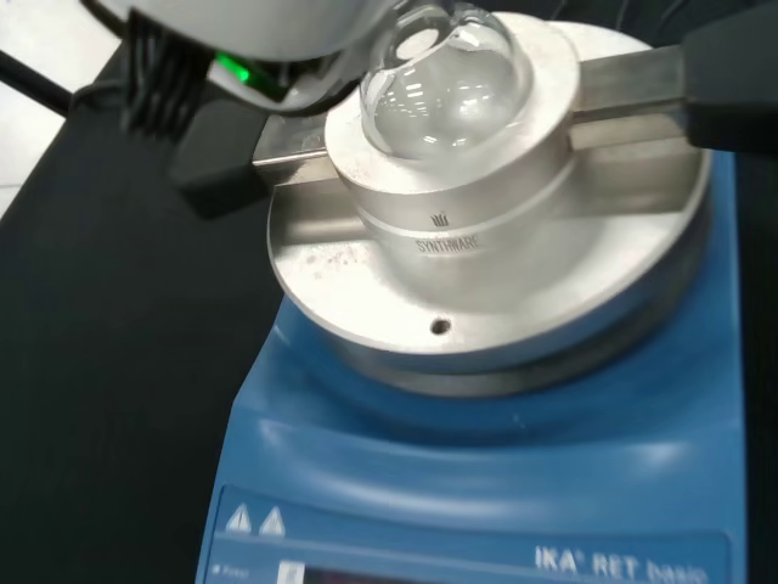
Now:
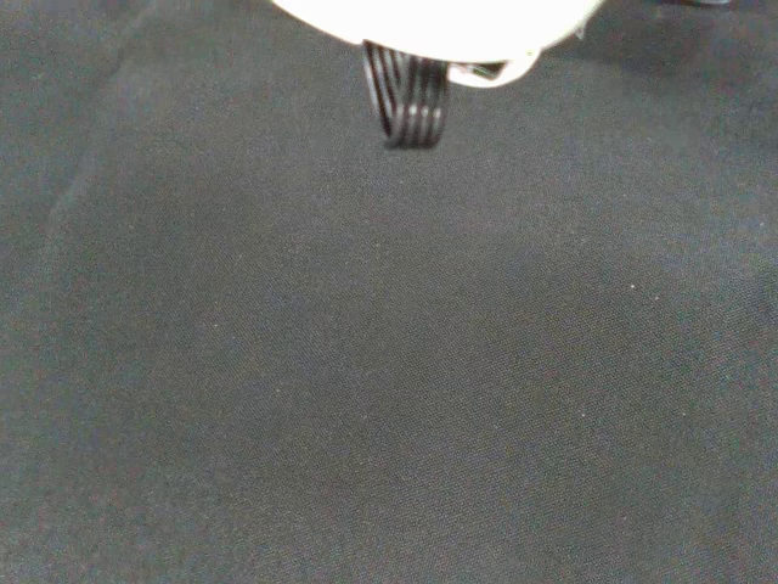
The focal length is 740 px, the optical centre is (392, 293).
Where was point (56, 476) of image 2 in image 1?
out of view
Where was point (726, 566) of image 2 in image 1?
out of view
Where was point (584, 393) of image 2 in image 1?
out of view
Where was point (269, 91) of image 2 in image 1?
out of view
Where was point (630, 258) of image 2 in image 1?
out of view
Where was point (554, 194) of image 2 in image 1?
out of view
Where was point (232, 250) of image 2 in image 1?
out of view
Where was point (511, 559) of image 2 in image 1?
out of view
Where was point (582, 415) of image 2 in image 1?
out of view
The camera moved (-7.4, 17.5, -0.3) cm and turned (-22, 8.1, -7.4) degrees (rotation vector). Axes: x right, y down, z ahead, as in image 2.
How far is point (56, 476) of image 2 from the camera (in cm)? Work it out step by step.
Same point in image 1: out of view, so can't triangulate
Depth ≈ 22.5 cm
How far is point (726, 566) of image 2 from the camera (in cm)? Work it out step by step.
Same point in image 1: out of view, so can't triangulate
Depth ≈ 19.7 cm
